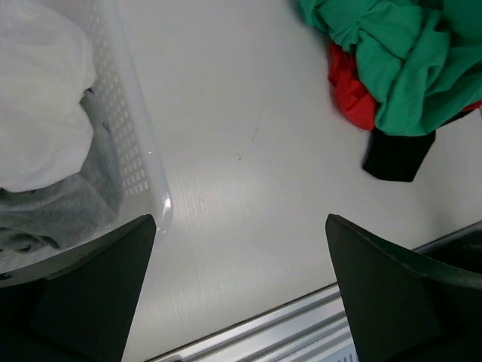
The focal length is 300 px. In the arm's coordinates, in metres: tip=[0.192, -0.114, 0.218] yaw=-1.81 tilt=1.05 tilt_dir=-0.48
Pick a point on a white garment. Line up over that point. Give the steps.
White garment: pixel (38, 99)
Going straight down, the gripper lands at: (171, 220)
Offset right in the image ≈ -0.116 m
Offset up in the image ≈ 0.088 m
Image right, in the arm's axes = (cos(yaw), sin(yaw)) = (cos(-1.81), sin(-1.81)) = (-0.237, -0.972)
Image up, in the arm's axes = (-sin(yaw), cos(yaw)) = (0.972, -0.237)
Move = offset right * image right + offset up * image up = -0.116 * (-0.237, -0.972) + 0.088 * (0.972, -0.237) = (0.113, 0.092) m
Goal = tip + move = (0.192, -0.114) + (0.113, 0.092) = (0.305, -0.022) m
Distance to move = sqrt(0.113^2 + 0.092^2) = 0.146 m
Lined up to begin with (within 0.02 m)? 0.146 >= 0.02, so no
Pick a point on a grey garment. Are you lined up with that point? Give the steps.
Grey garment: pixel (61, 204)
Going straight down, the gripper lands at: (171, 220)
Offset right in the image ≈ -0.102 m
Offset up in the image ≈ 0.012 m
Image right, in the arm's axes = (cos(yaw), sin(yaw)) = (cos(-1.81), sin(-1.81)) = (-0.237, -0.972)
Image up, in the arm's axes = (-sin(yaw), cos(yaw)) = (0.972, -0.237)
Move = offset right * image right + offset up * image up = -0.102 * (-0.237, -0.972) + 0.012 * (0.972, -0.237) = (0.036, 0.096) m
Goal = tip + move = (0.192, -0.114) + (0.036, 0.096) = (0.228, -0.018) m
Distance to move = sqrt(0.036^2 + 0.096^2) = 0.103 m
Lined up (within 0.02 m)? 0.103 >= 0.02, so no
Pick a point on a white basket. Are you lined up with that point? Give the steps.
White basket: pixel (144, 151)
Going straight down, the gripper lands at: (171, 220)
Offset right in the image ≈ -0.040 m
Offset up in the image ≈ 0.056 m
Image right, in the arm's axes = (cos(yaw), sin(yaw)) = (cos(-1.81), sin(-1.81)) = (-0.237, -0.972)
Image up, in the arm's axes = (-sin(yaw), cos(yaw)) = (0.972, -0.237)
Move = offset right * image right + offset up * image up = -0.040 * (-0.237, -0.972) + 0.056 * (0.972, -0.237) = (0.064, 0.026) m
Goal = tip + move = (0.192, -0.114) + (0.064, 0.026) = (0.256, -0.088) m
Distance to move = sqrt(0.064^2 + 0.026^2) = 0.069 m
Lined up (within 0.02 m)? 0.069 >= 0.02, so no
